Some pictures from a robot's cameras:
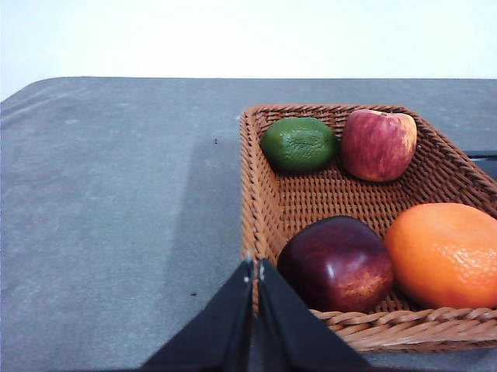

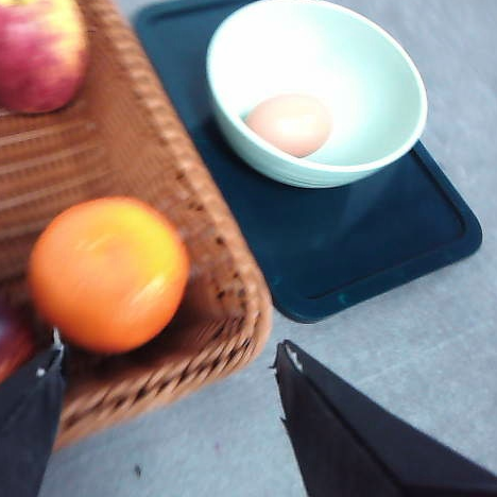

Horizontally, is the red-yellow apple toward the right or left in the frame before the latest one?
Right
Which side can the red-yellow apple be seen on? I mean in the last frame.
Left
